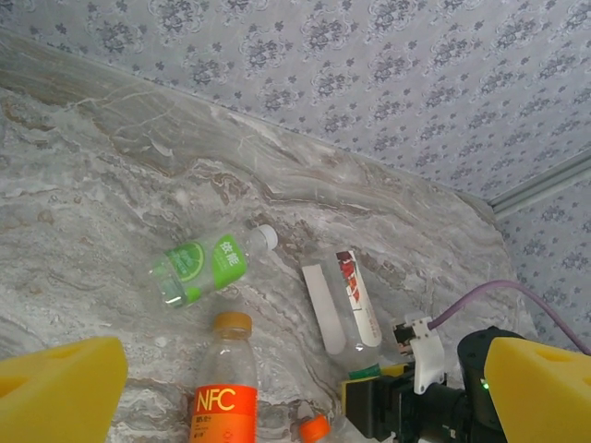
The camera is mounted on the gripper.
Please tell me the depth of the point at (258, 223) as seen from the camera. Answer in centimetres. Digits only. 48.8
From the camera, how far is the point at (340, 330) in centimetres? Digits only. 46.6
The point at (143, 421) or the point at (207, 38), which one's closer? point at (143, 421)
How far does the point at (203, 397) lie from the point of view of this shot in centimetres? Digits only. 32.2
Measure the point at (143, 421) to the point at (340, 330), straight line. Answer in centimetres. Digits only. 24.3
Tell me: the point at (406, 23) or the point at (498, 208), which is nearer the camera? point at (406, 23)
